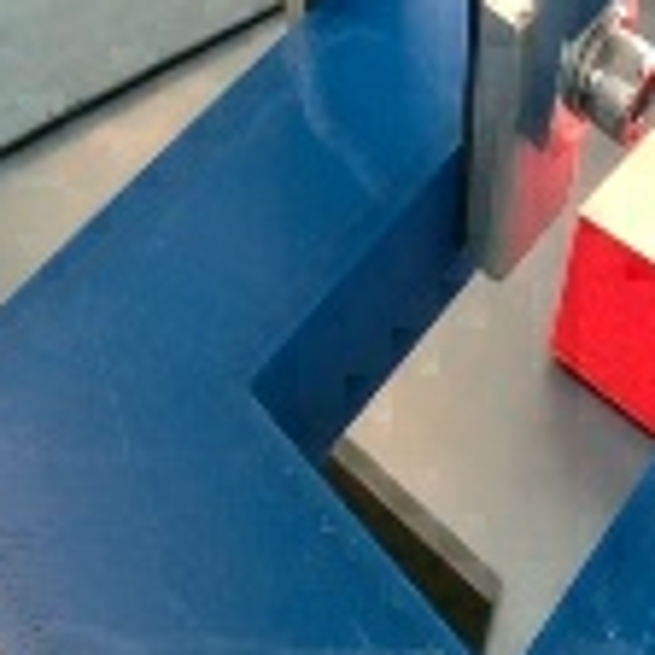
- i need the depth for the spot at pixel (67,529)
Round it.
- Roughly 0.11 m from the viewpoint.
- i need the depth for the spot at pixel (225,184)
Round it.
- Roughly 0.13 m from the viewpoint.
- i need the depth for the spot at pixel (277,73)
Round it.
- Roughly 0.14 m from the viewpoint.
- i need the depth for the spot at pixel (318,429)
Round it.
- Roughly 0.14 m from the viewpoint.
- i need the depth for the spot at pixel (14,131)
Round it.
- Roughly 0.40 m from the viewpoint.
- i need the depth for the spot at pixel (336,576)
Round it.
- Roughly 0.11 m from the viewpoint.
